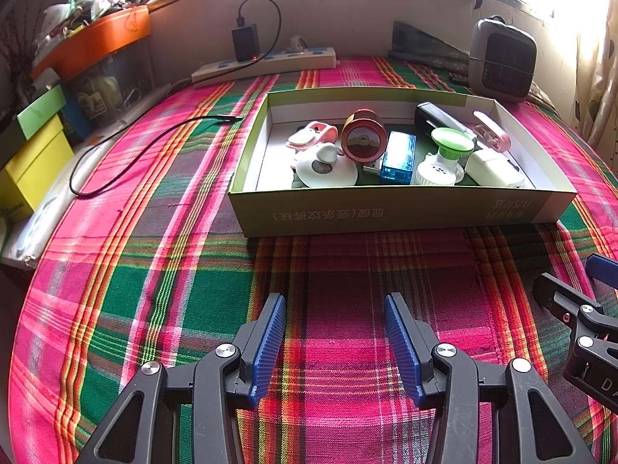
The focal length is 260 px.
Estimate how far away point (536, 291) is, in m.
0.122
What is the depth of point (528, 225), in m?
0.157
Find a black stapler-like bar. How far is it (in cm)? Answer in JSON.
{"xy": [436, 118], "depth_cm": 19.9}
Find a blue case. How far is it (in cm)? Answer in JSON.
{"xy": [398, 158], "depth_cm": 17.5}
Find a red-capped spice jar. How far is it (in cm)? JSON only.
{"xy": [363, 140], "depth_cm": 16.6}
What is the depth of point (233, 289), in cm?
13.3
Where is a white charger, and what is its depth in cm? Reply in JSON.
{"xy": [493, 169], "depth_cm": 16.3}
